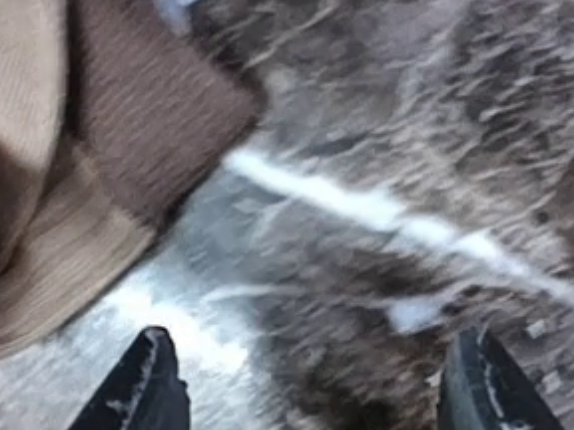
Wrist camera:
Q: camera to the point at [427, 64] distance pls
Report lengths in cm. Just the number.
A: 11.2
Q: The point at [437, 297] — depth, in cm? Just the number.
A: 11.3
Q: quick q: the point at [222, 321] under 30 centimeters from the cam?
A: Yes
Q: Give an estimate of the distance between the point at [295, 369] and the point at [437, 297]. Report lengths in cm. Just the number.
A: 2.8
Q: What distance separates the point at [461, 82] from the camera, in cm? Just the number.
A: 11.1
